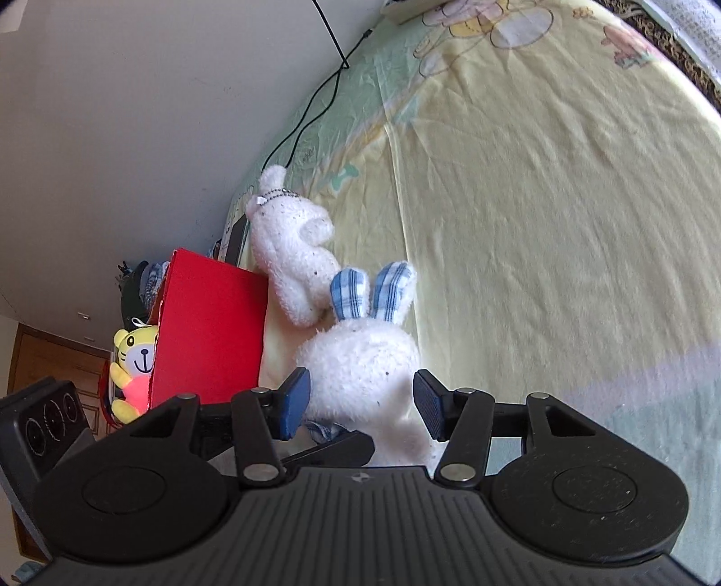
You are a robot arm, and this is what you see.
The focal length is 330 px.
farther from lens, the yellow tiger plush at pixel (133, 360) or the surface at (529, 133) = the yellow tiger plush at pixel (133, 360)
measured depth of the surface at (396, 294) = 20 cm
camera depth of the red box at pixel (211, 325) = 34 cm
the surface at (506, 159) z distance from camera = 19 cm
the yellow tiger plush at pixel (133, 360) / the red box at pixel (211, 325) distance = 23 cm
